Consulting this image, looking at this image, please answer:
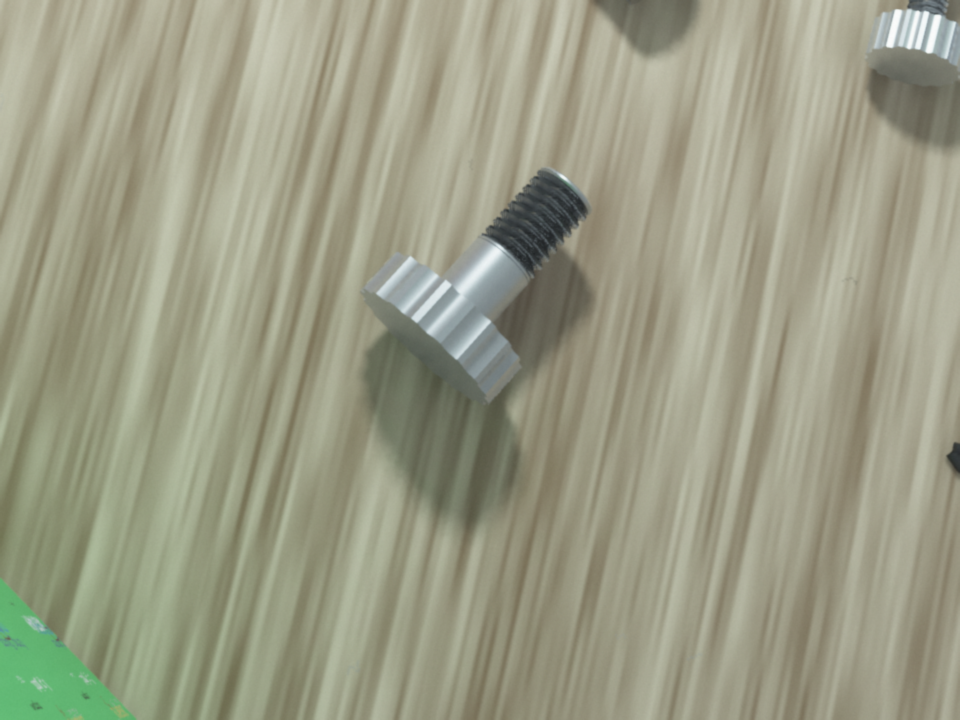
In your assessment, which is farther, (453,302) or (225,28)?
(225,28)

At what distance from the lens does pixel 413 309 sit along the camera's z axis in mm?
493

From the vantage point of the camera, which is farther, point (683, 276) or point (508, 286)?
point (683, 276)

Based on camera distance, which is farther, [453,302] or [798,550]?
[798,550]

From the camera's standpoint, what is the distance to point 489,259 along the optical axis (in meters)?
0.509

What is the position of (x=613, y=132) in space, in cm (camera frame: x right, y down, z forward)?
(4.0, -6.8, 55.3)

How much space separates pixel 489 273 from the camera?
0.508 m

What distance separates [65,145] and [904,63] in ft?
0.817

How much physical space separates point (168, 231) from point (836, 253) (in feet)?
0.651

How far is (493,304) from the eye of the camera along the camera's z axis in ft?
1.673

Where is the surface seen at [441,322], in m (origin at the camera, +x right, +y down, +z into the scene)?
(-0.010, -0.010, 0.492)

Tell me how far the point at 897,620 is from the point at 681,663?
0.065 meters

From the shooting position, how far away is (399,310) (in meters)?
0.494

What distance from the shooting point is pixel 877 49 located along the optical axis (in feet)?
1.782

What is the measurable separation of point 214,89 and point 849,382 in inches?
8.16

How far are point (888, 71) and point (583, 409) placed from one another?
0.457 feet

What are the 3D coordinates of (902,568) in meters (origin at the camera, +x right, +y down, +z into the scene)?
(0.124, 0.061, 0.539)

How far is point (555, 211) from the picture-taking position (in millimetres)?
515

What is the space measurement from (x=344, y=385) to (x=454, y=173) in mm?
71

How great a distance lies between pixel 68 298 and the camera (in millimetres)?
531

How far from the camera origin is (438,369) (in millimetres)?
526
